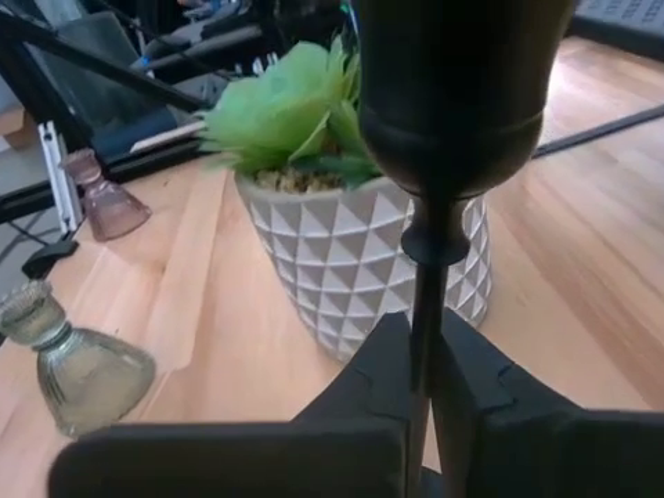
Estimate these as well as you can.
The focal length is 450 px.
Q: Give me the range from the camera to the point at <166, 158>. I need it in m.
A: approximately 0.670 m
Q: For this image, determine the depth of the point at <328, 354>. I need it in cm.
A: approximately 29.2 cm
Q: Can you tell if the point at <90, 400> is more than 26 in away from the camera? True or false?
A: false
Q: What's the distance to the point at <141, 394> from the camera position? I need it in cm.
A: approximately 31.7 cm
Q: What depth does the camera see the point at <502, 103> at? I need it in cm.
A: approximately 6.2 cm
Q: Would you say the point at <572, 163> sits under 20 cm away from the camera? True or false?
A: false
